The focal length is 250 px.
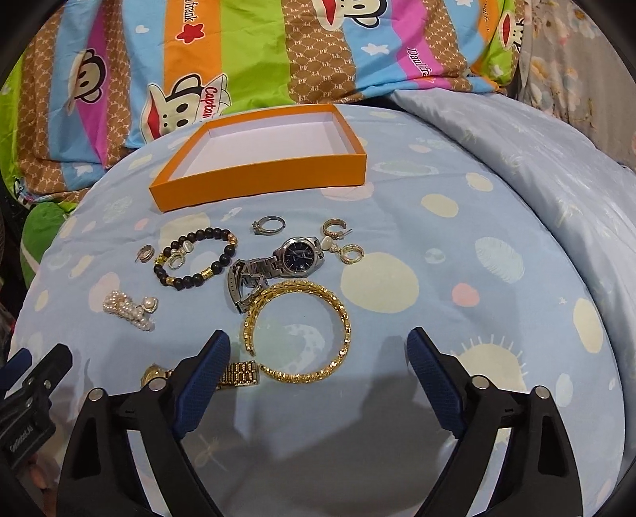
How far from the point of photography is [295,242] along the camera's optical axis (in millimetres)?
148

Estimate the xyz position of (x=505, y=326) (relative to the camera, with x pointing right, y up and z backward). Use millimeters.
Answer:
(118, -37, -121)

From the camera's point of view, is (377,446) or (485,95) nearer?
(377,446)

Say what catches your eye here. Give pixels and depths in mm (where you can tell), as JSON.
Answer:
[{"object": "silver watch", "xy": [278, 265], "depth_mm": 150}, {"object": "striped cartoon-monkey blanket", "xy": [247, 60]}, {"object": "pearl bracelet", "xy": [131, 310]}, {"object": "silver ring", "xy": [268, 226]}, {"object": "orange box", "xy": [262, 175], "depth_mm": 199}, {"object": "gold watch", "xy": [235, 374], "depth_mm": 114}]

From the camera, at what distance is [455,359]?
82mm

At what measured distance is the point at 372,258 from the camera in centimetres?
16.1

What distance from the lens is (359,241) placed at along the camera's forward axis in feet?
0.56

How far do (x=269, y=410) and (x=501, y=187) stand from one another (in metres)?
0.31

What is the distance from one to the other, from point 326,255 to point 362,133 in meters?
0.24

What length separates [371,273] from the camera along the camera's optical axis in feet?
0.50

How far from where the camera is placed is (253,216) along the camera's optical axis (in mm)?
194

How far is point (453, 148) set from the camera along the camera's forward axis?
283 mm

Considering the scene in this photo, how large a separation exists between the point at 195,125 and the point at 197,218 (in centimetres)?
34.2

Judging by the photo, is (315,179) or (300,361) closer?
(300,361)

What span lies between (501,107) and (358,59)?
401mm

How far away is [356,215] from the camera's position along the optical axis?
189 mm

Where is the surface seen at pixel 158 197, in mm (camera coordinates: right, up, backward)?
(-158, 69, -198)
